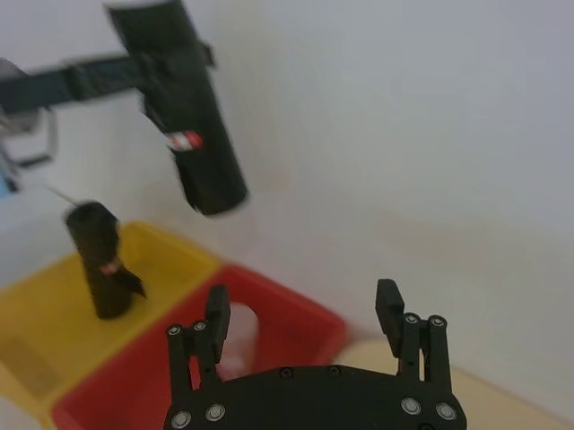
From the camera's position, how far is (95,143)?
55.2cm

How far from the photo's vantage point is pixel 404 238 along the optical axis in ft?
1.087

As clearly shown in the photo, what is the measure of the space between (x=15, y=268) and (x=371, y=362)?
52.3 cm

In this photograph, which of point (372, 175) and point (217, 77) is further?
point (217, 77)

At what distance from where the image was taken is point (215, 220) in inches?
18.63

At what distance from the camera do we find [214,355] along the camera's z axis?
13.7 cm

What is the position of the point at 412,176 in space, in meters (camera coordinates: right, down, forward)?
(0.106, -0.033, 0.301)

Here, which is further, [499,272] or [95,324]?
[95,324]

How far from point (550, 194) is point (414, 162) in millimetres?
97

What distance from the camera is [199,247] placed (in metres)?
0.517

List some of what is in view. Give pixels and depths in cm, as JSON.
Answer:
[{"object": "bag", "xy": [185, 126], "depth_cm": 24.4}]

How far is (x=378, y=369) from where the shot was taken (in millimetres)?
385

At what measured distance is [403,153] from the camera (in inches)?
11.67

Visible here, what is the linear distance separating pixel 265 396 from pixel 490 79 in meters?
0.246

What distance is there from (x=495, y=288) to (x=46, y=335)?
0.502m

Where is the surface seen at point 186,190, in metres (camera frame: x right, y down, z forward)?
(-0.081, -0.020, 0.281)

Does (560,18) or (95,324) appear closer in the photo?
(560,18)

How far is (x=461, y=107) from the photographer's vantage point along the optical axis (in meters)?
0.256
